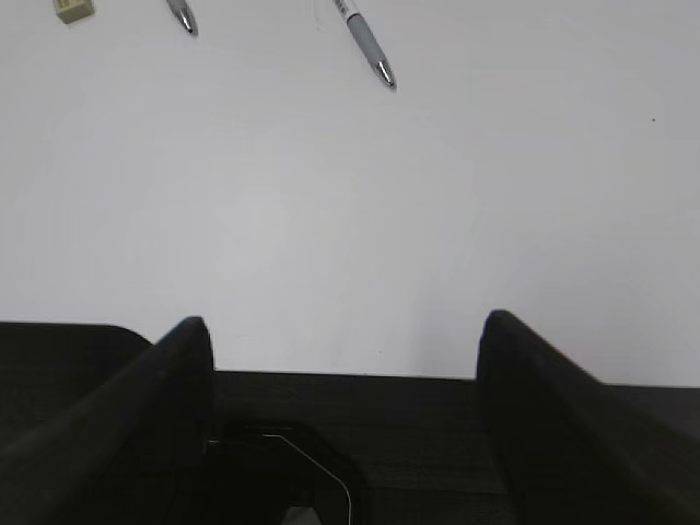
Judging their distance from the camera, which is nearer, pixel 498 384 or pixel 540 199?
pixel 498 384

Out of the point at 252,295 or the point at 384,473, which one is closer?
the point at 252,295

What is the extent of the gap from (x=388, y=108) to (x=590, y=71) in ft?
0.42

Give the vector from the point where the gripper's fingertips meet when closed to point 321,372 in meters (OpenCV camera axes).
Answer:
(-0.016, 0.048, 0.182)

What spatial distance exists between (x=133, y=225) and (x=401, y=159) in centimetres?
17.0

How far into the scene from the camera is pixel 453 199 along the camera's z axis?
1.065ft

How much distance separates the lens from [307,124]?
34.3 cm

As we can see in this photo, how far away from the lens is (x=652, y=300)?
0.30 meters

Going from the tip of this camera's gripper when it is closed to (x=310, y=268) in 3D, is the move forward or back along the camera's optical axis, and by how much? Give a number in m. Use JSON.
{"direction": "forward", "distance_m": 0.197}

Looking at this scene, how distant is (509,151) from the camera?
33.0 centimetres

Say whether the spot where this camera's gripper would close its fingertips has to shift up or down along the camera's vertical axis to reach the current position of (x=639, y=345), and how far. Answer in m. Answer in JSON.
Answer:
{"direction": "down", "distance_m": 0.031}

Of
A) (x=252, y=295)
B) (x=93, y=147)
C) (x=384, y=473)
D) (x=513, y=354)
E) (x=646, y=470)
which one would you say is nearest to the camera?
(x=646, y=470)

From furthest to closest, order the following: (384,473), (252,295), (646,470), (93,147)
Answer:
(384,473), (93,147), (252,295), (646,470)

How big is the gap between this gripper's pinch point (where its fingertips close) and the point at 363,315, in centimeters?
19.0

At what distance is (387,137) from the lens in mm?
337

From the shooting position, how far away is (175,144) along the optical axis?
1.130ft

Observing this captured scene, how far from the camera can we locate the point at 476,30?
0.35 metres

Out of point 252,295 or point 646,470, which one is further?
point 252,295

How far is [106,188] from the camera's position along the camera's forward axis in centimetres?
33.9

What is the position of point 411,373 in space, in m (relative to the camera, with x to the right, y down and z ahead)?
(0.033, 0.074, 0.300)

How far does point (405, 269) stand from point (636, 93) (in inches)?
7.16

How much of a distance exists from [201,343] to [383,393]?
220 millimetres

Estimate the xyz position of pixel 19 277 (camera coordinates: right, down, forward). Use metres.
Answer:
(-0.201, 0.021, 0.327)

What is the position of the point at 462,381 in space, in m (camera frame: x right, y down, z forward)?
(0.063, 0.079, 0.306)

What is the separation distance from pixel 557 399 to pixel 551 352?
16 millimetres

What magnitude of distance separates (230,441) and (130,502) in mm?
851

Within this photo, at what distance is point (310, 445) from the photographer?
92.9 cm
